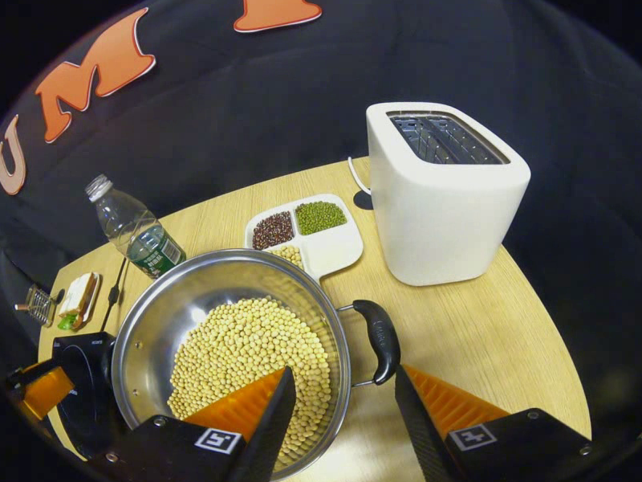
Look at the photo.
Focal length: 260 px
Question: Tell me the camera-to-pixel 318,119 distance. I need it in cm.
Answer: 49.5 cm

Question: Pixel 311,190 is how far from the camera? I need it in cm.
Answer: 46.7 cm

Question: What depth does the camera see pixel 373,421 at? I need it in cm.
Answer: 17.4 cm

